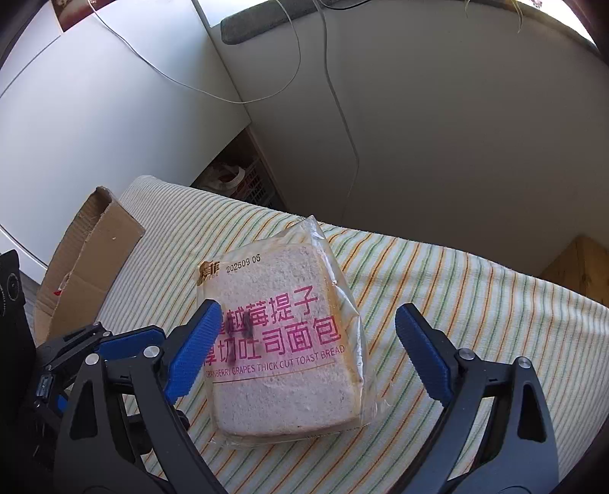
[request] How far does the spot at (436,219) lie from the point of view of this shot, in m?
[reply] 0.521 m.
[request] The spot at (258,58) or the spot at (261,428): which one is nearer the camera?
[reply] The spot at (261,428).
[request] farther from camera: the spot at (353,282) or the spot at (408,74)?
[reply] The spot at (408,74).
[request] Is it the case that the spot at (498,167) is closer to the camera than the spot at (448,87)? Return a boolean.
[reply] False
